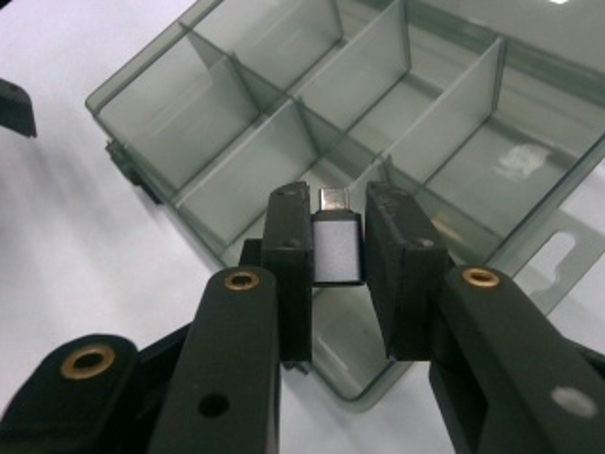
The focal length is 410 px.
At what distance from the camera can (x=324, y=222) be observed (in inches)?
4.05

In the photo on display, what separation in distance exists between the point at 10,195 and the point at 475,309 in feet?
0.962

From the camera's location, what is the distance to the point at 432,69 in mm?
195

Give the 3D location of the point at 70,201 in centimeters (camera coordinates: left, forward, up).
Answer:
(13.6, 24.2, 1.5)

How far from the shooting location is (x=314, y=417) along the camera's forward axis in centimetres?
15.1

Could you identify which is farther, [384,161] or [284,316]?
[384,161]

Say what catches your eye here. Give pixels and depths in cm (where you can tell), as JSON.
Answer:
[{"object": "box", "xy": [142, 114]}, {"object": "small silver USB adapter", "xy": [335, 250], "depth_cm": 10.1}]

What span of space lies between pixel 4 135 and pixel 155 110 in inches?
5.77

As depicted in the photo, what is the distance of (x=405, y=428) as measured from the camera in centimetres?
14.0

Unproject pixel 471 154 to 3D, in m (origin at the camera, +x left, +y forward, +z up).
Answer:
(-0.072, 0.175, 0.031)

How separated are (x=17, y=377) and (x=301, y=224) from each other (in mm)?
192

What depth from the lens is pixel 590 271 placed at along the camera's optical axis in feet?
0.472

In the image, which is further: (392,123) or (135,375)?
(392,123)

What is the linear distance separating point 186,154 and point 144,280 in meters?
0.066

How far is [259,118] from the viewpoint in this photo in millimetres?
221

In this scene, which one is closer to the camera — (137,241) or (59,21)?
(137,241)

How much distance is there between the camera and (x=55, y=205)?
24.5 centimetres

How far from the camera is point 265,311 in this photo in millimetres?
66
